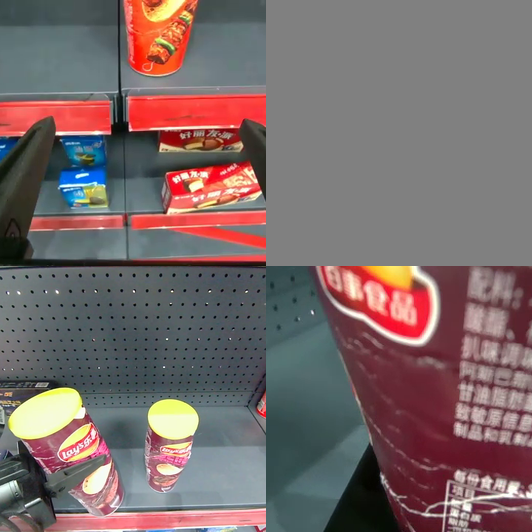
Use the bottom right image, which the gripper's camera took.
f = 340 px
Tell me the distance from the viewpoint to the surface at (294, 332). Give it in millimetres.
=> I'd estimate 410 mm.
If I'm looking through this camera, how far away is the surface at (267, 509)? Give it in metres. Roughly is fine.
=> Maybe 0.26 m.
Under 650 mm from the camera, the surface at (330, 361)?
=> yes
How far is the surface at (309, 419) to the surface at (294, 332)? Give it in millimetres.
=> The distance is about 135 mm.
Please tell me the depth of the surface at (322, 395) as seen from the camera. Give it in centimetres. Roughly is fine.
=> Estimated at 35 cm.
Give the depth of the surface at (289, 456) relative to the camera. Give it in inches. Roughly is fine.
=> Maybe 12 in.
